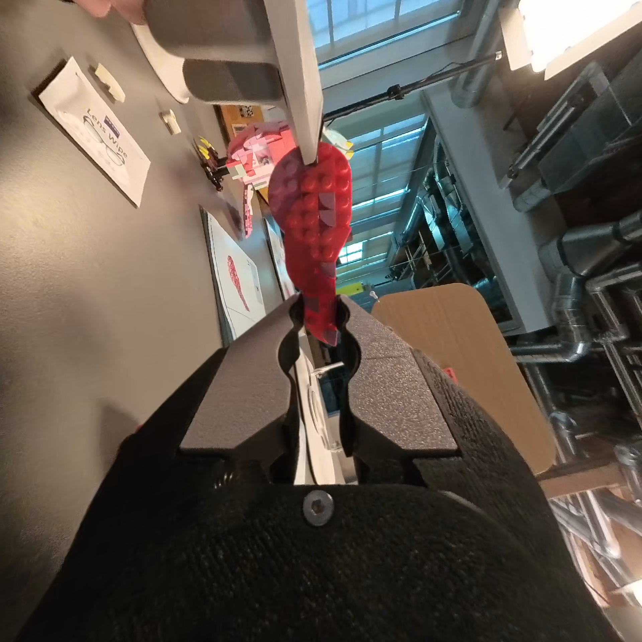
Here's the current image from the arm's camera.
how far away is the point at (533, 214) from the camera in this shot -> 274.0 centimeters or so.
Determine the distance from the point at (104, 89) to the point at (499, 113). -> Just about 403.5 centimeters.
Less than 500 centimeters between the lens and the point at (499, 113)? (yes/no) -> yes
